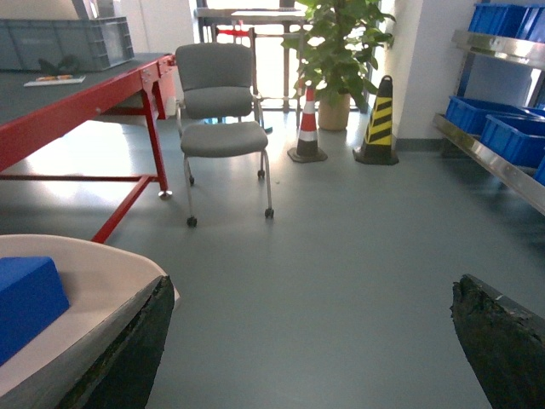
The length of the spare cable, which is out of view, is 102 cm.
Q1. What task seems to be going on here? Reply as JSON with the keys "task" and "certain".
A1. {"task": "possibly picking up or placing an item at the pale rounded container", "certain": false}

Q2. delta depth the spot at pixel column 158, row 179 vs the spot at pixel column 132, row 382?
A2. 2.08 meters

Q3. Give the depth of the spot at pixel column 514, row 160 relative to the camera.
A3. 1.80 meters

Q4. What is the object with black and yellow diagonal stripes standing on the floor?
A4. A safety cone or warning post

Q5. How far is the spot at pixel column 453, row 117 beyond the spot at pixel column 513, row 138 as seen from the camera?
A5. 0.61 meters

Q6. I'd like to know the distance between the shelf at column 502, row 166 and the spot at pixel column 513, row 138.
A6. 0.15 meters

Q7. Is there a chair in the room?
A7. Yes, there is a chair in the room.

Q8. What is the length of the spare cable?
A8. 102 cm

